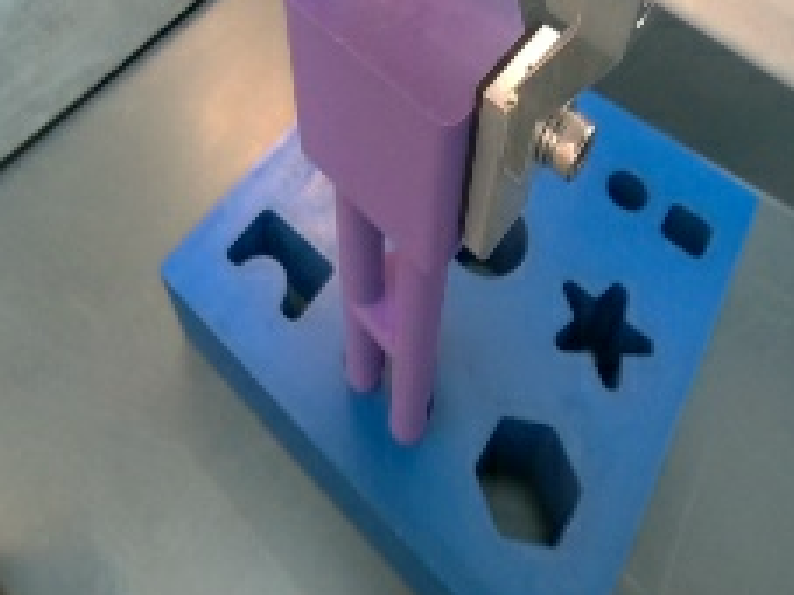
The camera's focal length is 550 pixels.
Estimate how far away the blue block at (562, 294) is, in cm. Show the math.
Actual span ≈ 24.4 cm
Endpoints: (338, 497), (707, 165)
Span in the image = √((707 − 338)² + (497 − 165)²) = 496 px
Distance from the camera = focal length × actual span ÷ span in the image = 550 × 24.4 ÷ 496 = 27.1 cm
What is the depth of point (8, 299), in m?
0.329
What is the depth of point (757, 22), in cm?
6.6
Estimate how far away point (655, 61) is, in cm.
36.9
